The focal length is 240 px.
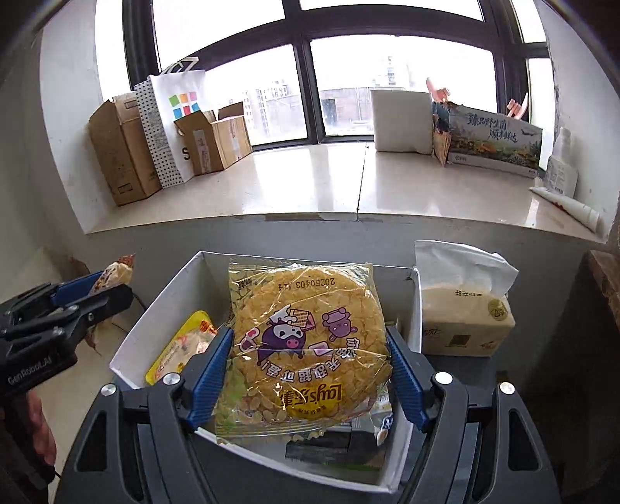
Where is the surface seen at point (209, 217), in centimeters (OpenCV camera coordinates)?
(-17.0, -9.0, 39.2)

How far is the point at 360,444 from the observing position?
14.7cm

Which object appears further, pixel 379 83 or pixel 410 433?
pixel 379 83

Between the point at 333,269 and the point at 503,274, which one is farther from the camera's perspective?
the point at 503,274

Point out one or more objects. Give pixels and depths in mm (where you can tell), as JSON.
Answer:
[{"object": "windowsill", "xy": [310, 182], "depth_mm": 444}, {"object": "tissue pack", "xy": [464, 310], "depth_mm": 222}, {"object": "white box", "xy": [155, 310], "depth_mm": 249}, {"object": "blue-grey table", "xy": [457, 371]}, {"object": "yellow packet", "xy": [181, 344], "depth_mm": 234}]

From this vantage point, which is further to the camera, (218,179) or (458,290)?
(218,179)

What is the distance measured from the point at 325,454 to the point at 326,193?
36.3cm

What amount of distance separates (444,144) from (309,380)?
0.570m

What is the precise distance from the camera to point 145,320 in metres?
0.234

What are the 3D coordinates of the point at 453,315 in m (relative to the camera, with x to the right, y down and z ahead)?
(0.163, 0.051, 0.223)

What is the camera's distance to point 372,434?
0.154 meters

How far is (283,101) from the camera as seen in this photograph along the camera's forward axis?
71.6 cm

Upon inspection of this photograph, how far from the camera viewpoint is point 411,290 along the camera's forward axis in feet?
0.767

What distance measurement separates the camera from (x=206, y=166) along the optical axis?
0.671 m

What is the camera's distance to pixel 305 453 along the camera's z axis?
0.138 metres

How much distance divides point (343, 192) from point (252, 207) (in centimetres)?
15.4

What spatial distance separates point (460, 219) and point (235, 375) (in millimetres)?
327

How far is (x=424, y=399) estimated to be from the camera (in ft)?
0.212
